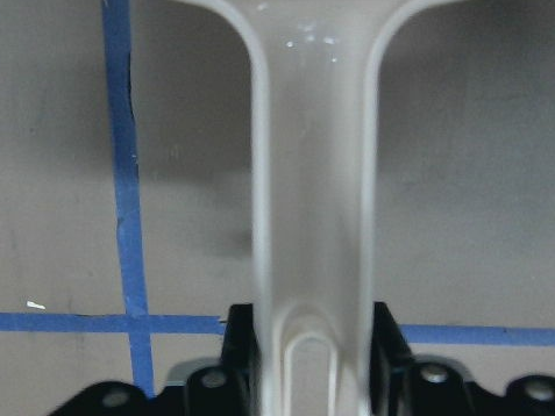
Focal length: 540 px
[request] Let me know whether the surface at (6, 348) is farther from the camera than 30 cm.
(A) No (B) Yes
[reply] (A)
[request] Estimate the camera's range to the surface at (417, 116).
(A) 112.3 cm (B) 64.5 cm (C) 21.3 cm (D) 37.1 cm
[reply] (C)
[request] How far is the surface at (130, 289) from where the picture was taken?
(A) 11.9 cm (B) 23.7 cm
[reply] (B)
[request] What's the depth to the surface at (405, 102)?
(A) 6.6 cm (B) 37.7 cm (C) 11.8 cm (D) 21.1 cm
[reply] (D)
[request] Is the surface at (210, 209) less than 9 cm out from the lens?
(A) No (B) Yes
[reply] (A)
